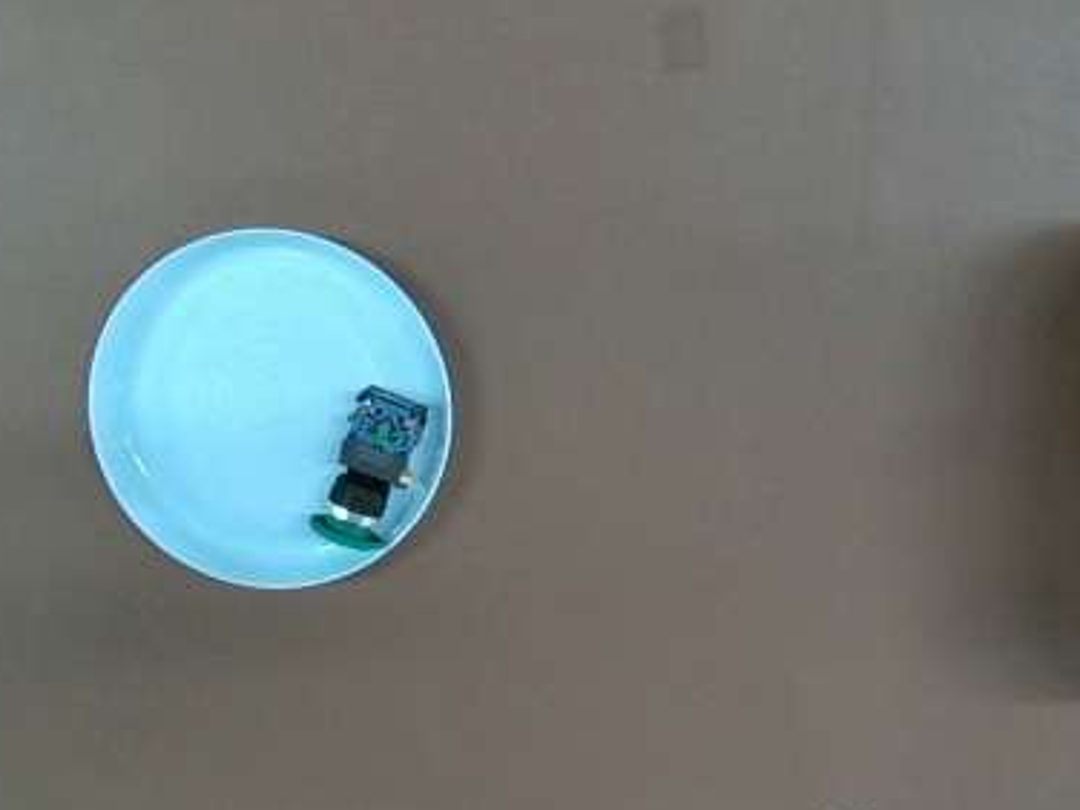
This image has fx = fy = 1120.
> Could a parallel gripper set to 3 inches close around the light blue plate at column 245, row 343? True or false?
false
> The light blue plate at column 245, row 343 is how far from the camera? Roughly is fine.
0.57 metres
